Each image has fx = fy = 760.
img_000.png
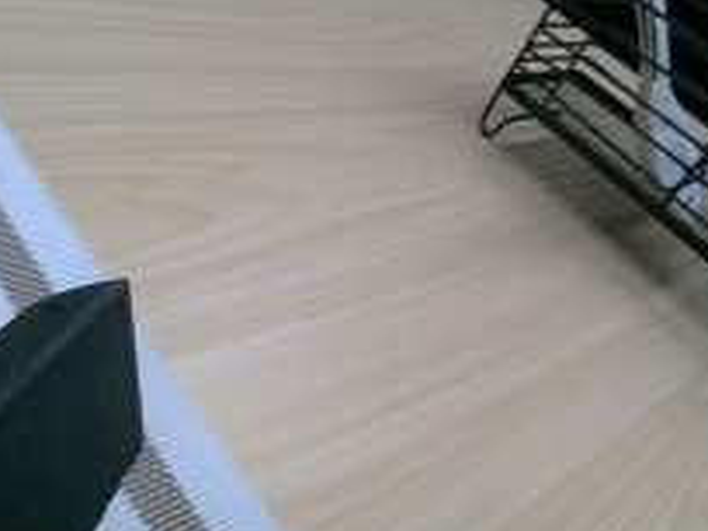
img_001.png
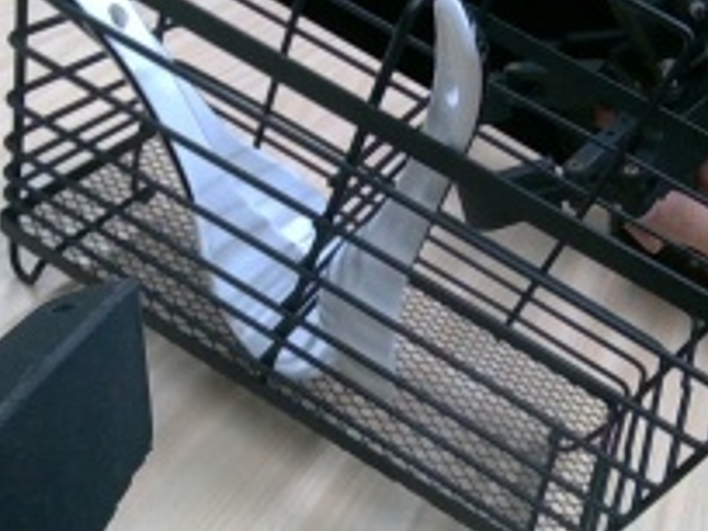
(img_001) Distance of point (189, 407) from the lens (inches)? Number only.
9.6

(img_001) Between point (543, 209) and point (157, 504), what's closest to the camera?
point (543, 209)

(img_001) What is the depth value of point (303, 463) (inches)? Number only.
9.5

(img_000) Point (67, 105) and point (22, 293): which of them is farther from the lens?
point (67, 105)

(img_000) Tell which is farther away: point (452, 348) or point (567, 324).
point (567, 324)

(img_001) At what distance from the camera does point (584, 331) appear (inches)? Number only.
12.1

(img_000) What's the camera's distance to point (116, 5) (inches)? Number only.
12.8

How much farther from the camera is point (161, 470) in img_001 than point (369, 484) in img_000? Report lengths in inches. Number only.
1.3

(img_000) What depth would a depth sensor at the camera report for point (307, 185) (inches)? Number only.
11.1

